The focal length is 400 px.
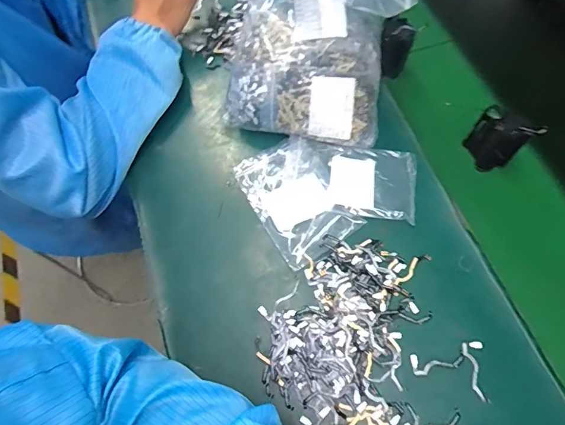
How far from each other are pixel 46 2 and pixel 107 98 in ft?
0.60

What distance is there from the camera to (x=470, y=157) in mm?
482

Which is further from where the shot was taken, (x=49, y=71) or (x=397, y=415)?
(x=49, y=71)

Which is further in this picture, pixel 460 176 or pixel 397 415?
pixel 460 176

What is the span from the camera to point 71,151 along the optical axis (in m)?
0.43

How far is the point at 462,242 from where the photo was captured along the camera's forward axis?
1.391ft

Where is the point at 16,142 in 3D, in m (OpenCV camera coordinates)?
(-0.264, -0.069, 0.404)

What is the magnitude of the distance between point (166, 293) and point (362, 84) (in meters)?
0.31

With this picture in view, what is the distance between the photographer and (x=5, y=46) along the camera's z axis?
464 millimetres

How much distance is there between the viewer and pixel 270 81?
1.435 ft

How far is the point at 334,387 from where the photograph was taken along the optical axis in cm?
37.4

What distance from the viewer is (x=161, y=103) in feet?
1.59

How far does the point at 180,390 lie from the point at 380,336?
0.19m

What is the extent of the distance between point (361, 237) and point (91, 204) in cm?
30.3

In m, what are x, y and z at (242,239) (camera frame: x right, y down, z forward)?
(-0.044, 0.030, 0.446)

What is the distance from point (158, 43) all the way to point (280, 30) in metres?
0.15

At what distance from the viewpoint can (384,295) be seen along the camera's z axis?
1.337 ft

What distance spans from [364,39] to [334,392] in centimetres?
38.5

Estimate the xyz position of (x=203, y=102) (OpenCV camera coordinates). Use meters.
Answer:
(-0.103, -0.144, 0.527)

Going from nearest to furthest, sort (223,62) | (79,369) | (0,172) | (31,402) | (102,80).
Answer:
(31,402) < (79,369) < (0,172) < (102,80) < (223,62)

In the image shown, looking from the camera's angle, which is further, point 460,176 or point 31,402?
point 460,176

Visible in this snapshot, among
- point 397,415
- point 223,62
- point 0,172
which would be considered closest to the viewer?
point 397,415

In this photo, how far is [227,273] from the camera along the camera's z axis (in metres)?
0.43
